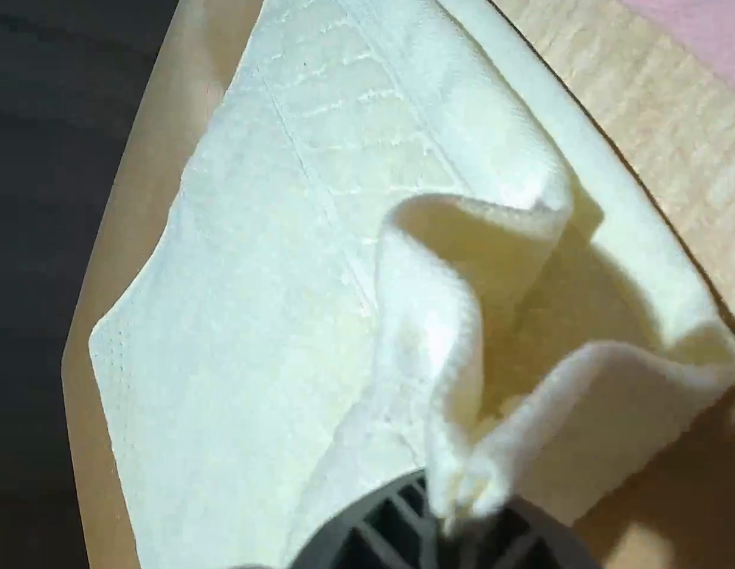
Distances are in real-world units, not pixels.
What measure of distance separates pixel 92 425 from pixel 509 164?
19.54 inches

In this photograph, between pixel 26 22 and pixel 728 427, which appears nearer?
pixel 728 427

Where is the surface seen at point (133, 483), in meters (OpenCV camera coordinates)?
(-0.155, 0.129, 0.378)

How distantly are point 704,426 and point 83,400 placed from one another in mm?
576

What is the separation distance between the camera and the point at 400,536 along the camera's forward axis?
3.66 inches

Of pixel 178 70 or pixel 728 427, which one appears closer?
pixel 728 427

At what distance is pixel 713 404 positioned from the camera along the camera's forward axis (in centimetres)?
11.0

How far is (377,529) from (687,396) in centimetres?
6.4

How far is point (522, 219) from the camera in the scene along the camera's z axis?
133mm

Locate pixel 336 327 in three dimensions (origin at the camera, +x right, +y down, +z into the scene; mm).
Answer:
(-12, 15, 205)

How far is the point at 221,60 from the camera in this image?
1.093 feet

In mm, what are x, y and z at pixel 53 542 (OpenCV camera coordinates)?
(-1021, 814, 1799)

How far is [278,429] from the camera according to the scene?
0.764 feet

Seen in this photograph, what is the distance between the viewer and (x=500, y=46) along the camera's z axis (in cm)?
16.2

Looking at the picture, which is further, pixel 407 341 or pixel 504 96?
pixel 504 96

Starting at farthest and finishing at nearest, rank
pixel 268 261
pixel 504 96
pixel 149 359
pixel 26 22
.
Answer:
pixel 26 22
pixel 149 359
pixel 268 261
pixel 504 96

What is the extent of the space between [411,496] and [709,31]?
0.11 meters

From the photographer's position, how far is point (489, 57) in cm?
16.5

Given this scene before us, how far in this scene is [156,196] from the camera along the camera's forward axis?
0.41 metres

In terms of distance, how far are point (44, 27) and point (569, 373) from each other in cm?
104.9

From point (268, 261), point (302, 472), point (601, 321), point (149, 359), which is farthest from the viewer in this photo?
point (149, 359)

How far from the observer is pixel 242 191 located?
0.27m

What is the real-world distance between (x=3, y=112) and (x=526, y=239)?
109.2 cm
